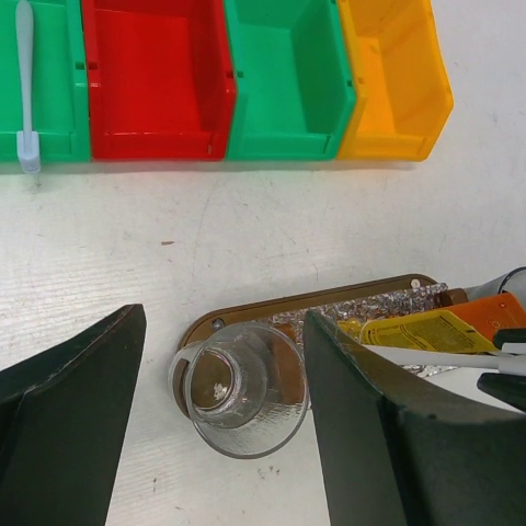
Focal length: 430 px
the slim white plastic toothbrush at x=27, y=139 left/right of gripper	Left.
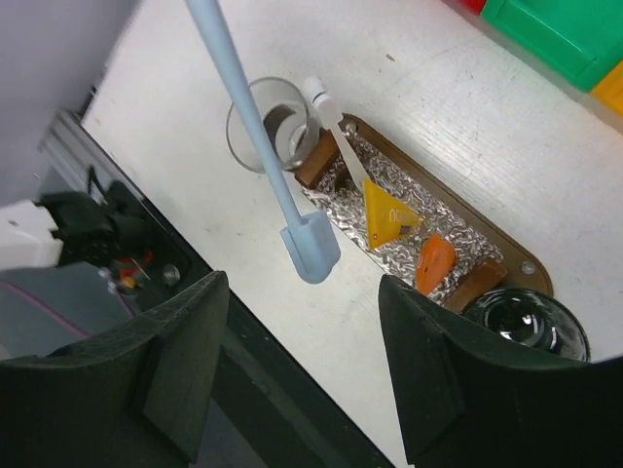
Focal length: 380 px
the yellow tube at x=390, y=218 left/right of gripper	Right.
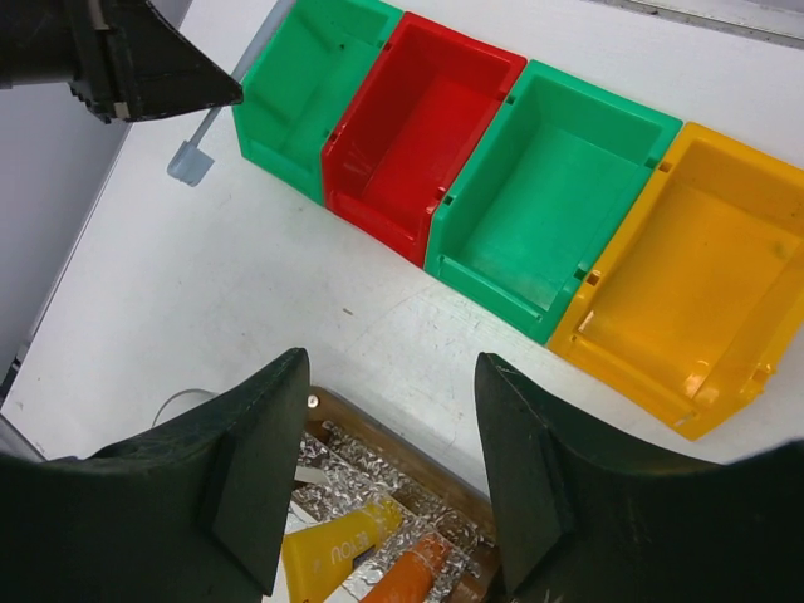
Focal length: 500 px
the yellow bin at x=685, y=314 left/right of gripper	Right.
